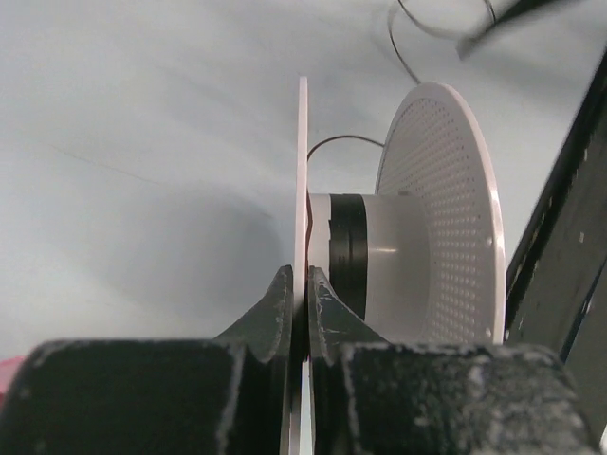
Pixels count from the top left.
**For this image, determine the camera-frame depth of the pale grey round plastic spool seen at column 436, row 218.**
The depth is 16.2 centimeters.

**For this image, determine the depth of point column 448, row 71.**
The depth is 39.8 centimeters.

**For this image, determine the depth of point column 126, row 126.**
The depth is 37.0 centimeters.

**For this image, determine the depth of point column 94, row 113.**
The depth is 37.1 centimeters.

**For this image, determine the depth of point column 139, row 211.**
The depth is 35.7 centimeters.

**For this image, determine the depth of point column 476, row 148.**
The depth is 12.7 centimeters.

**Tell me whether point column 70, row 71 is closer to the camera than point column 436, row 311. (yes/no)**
No

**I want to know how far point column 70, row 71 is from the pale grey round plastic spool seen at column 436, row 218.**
Best guess: 39.8 centimeters.

